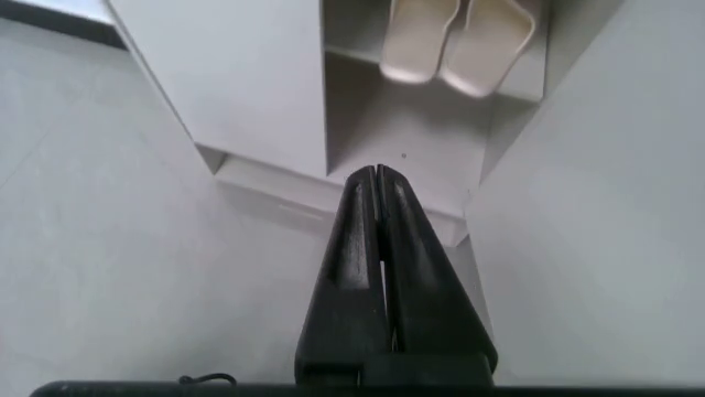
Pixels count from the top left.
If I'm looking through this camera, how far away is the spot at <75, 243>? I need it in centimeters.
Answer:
76 centimeters
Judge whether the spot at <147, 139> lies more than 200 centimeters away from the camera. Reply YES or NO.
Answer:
NO
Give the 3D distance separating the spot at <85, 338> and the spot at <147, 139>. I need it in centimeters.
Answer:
46 centimeters
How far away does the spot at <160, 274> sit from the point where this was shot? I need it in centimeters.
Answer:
74 centimeters
